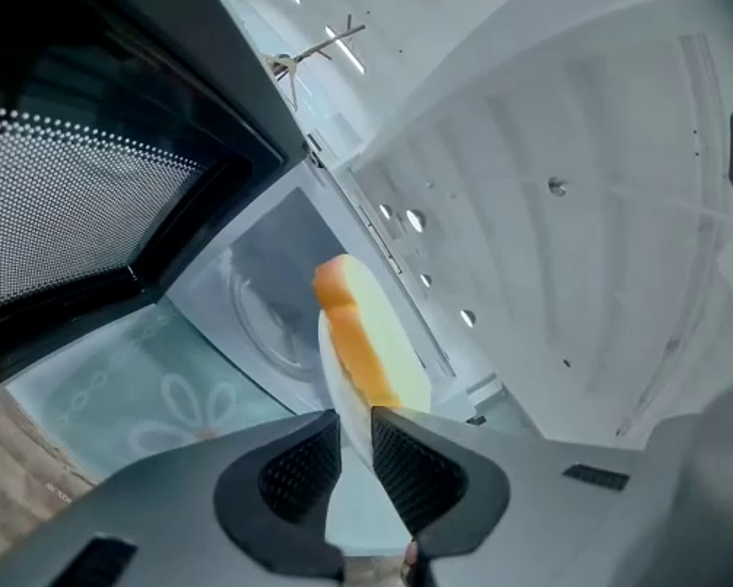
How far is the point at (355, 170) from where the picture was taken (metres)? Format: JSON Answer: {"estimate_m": 5.211}
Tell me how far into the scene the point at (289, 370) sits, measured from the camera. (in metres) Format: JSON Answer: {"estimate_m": 0.301}
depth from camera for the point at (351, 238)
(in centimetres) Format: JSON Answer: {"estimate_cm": 21.8}
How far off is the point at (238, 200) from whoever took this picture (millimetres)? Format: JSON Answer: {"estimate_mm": 159}
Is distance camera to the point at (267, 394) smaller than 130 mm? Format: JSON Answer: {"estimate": false}
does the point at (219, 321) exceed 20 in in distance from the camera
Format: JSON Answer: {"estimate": false}
